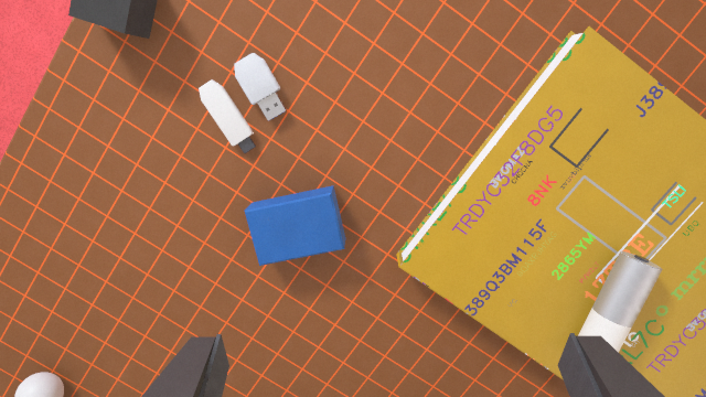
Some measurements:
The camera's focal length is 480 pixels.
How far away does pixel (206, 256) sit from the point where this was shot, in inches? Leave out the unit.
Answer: 11.7
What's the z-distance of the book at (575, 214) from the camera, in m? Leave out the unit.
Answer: 0.263
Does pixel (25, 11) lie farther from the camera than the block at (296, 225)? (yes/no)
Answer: yes
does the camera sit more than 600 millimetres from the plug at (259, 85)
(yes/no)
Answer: no
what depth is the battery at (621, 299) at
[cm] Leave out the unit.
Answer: 25.3
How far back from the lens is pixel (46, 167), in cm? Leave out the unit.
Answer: 28.7
